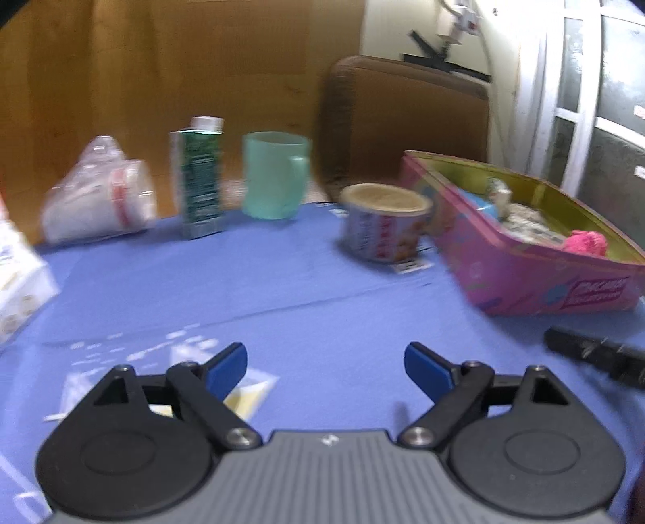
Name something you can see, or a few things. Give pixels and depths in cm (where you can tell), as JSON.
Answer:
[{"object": "teal mug", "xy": [274, 175], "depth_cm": 33.2}, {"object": "white pack", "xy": [15, 277]}, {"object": "bagged cup", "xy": [96, 193], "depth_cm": 26.7}, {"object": "green carton", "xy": [200, 177], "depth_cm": 28.7}, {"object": "paper tub", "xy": [383, 222], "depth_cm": 26.3}]

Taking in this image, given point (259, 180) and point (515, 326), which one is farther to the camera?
point (259, 180)

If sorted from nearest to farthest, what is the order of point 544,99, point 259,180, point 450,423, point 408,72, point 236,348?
point 450,423 < point 236,348 < point 259,180 < point 408,72 < point 544,99

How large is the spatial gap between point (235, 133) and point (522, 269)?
0.406 meters

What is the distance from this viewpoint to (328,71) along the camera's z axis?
0.383m

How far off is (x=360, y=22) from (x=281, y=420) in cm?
52.3

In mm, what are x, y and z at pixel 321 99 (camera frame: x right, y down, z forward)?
(-13, -275, 407)

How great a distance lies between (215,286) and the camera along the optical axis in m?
0.235

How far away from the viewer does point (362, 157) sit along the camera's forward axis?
44.7cm

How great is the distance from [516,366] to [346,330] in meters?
0.125

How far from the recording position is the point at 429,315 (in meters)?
0.219

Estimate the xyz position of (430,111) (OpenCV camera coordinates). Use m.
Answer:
(0.175, -0.287, 0.444)

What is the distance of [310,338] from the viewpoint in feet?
0.636

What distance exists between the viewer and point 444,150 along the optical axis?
19.42 inches

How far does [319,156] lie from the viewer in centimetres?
44.9

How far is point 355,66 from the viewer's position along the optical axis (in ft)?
1.231

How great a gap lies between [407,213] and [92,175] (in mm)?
376

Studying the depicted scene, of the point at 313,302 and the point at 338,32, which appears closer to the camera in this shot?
the point at 313,302
